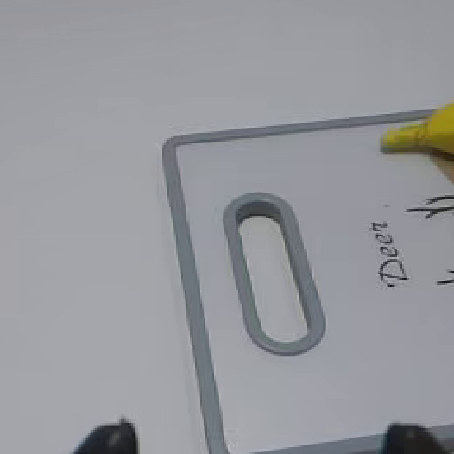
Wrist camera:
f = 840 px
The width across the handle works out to 3.8 cm.
